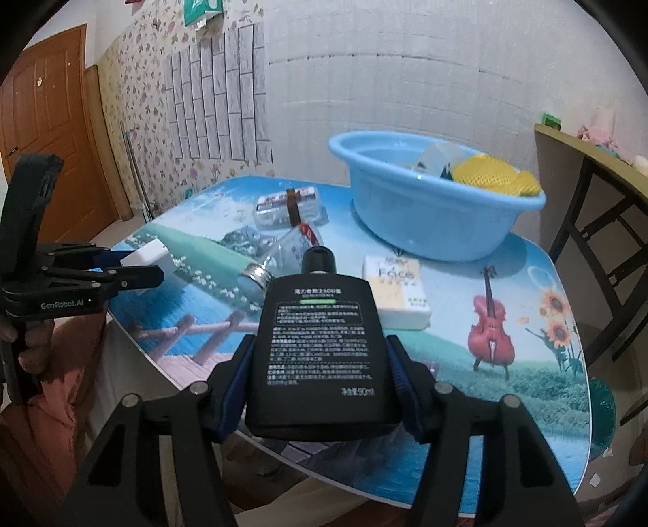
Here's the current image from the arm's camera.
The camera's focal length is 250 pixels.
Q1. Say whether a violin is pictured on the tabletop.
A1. Yes, a red violin is pictured on the tabletop.

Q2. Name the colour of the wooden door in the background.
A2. The door is brown.

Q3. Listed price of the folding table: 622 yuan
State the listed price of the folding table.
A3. 622 yuan

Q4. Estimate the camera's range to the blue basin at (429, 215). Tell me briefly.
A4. I'd say 18.8 centimetres.

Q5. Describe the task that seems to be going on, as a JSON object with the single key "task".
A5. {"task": "gripping a black bottle above a table with a hand-held gripper"}

